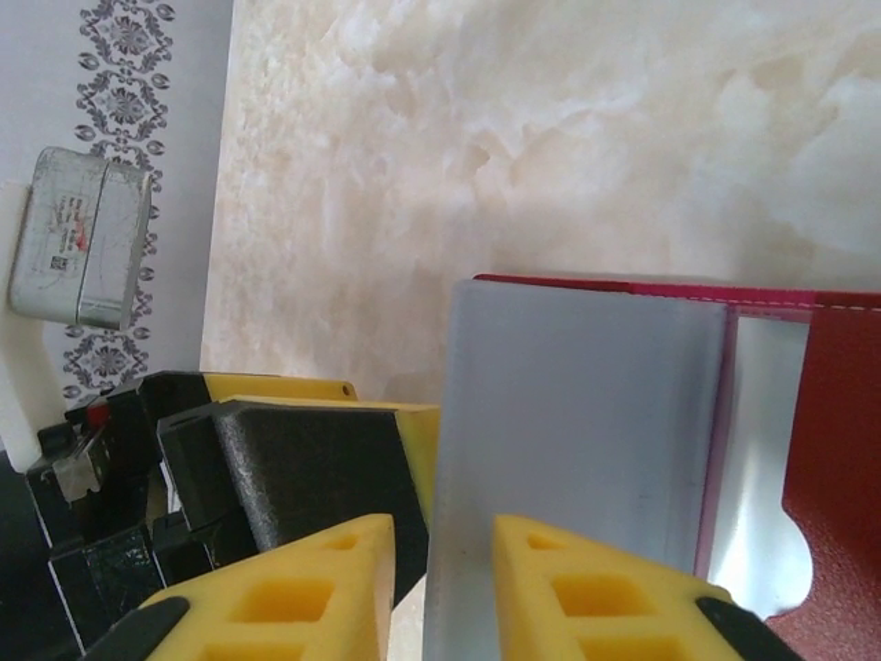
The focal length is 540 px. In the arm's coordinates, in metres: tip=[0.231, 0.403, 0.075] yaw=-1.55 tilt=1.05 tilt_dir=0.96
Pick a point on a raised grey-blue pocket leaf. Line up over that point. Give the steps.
Raised grey-blue pocket leaf: at (592, 413)
Where the gripper would land: (462, 537)
Error right in the image ~ 0.014 m
Error up in the image ~ 0.021 m
Image right, in the arm's axes = (cos(yaw), sin(yaw)) = (cos(-1.55), sin(-1.55)) = (0.021, -1.000)
Image up, in the arm's axes = (-sin(yaw), cos(yaw)) = (1.000, 0.021)
Move = error right * image right + error up * image up = 0.014 * (0.021, -1.000) + 0.021 * (1.000, 0.021) = (0.021, -0.014) m
Target = tip + move = (0.231, 0.403) + (0.021, -0.014) = (0.252, 0.389) m
Length of the move = sqrt(0.021**2 + (-0.014)**2) = 0.025 m
Lined up before the move (within 0.02 m)? 0.025 >= 0.02, so no
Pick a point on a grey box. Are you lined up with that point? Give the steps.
Grey box: at (80, 234)
Where the gripper would land: (462, 537)
Error right in the image ~ -0.080 m
Error up in the image ~ 0.064 m
Image right, in the arm's axes = (cos(yaw), sin(yaw)) = (cos(-1.55), sin(-1.55)) = (0.021, -1.000)
Image up, in the arm's axes = (-sin(yaw), cos(yaw)) = (1.000, 0.021)
Move = error right * image right + error up * image up = -0.080 * (0.021, -1.000) + 0.064 * (1.000, 0.021) = (0.062, 0.081) m
Target = tip + move = (0.231, 0.403) + (0.062, 0.081) = (0.293, 0.484) m
Length of the move = sqrt(0.062**2 + 0.081**2) = 0.102 m
Lined up (within 0.02 m)? 0.102 >= 0.02, so no
